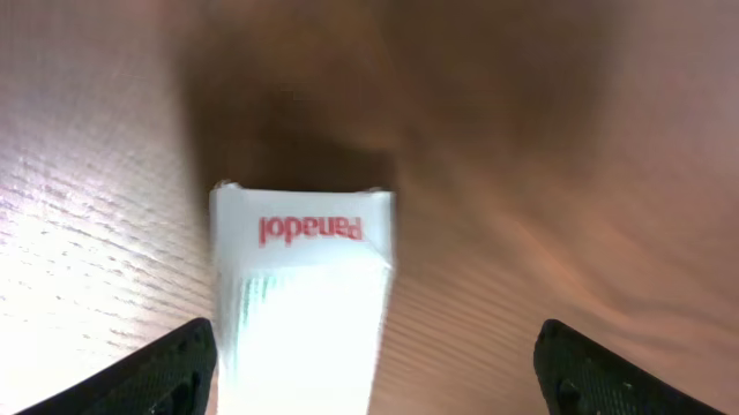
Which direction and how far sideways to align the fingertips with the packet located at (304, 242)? Left: 20 mm.
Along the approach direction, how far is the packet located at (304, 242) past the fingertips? Around 25 mm.
